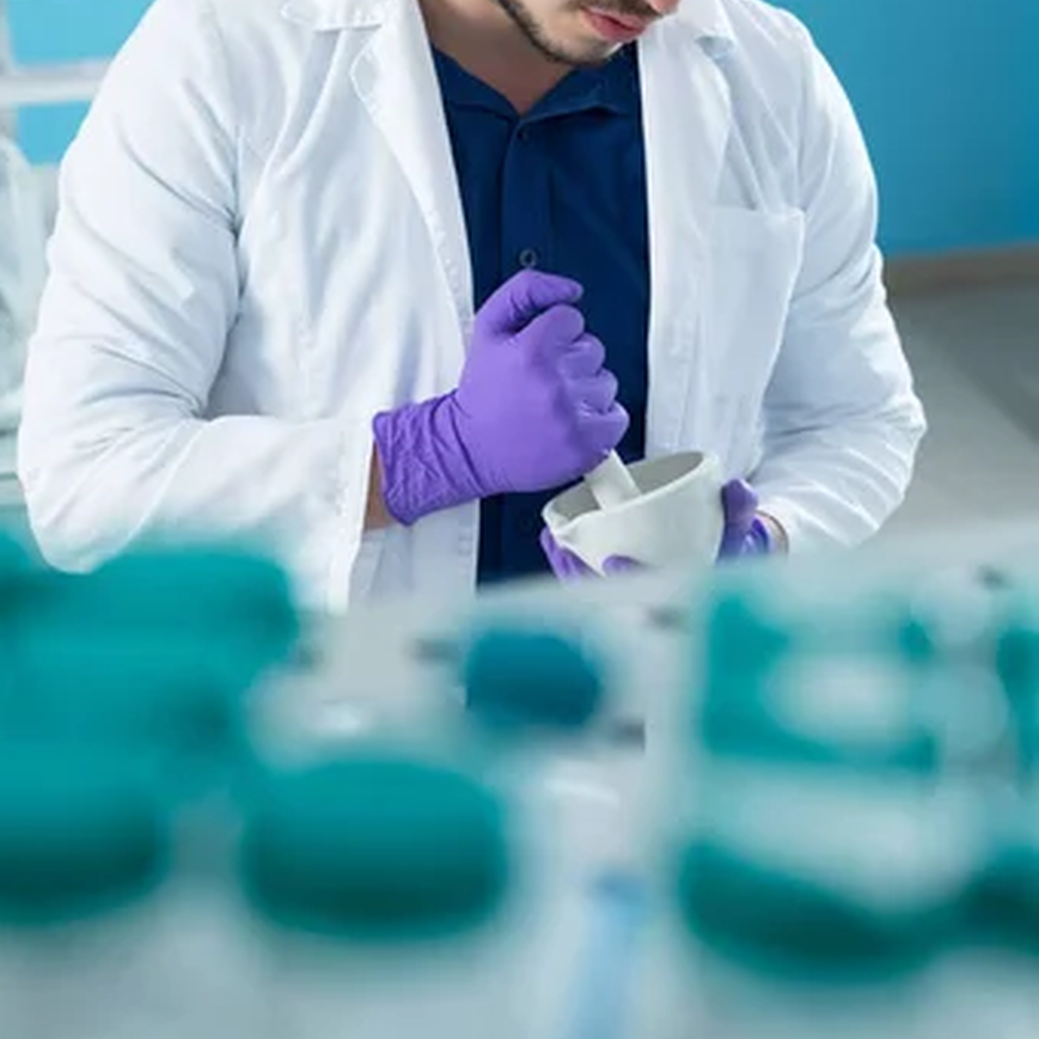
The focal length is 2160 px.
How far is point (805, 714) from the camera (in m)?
0.53
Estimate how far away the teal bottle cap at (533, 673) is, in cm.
56.3
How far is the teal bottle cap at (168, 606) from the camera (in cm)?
57.7
